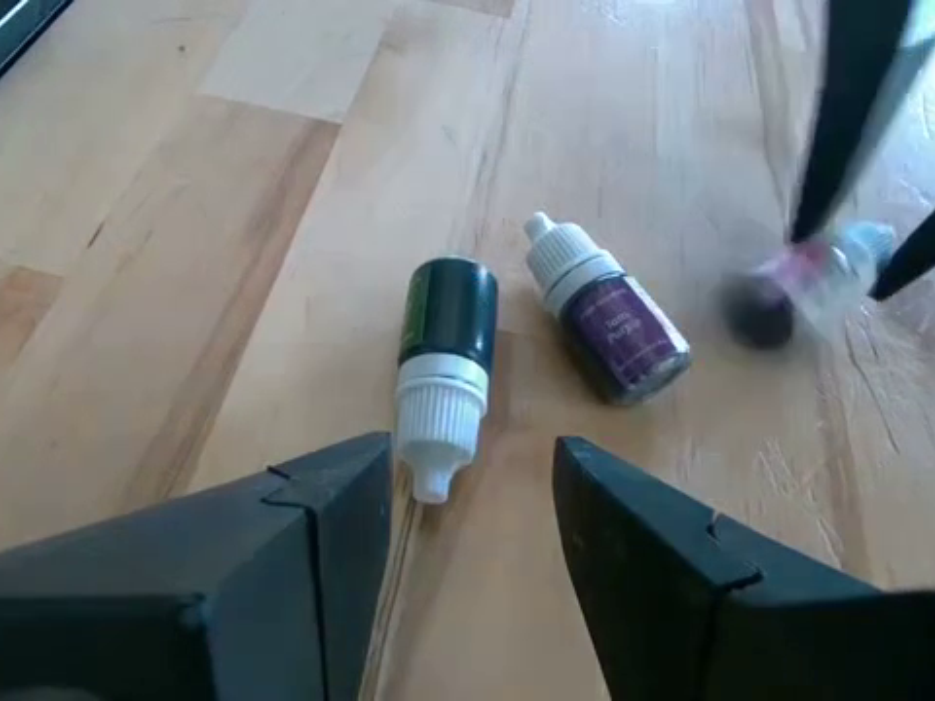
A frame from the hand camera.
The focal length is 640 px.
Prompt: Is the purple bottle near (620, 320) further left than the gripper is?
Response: no

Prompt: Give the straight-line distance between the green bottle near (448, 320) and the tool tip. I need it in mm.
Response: I'd put it at 31mm.

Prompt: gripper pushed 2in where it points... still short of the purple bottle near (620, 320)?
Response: no

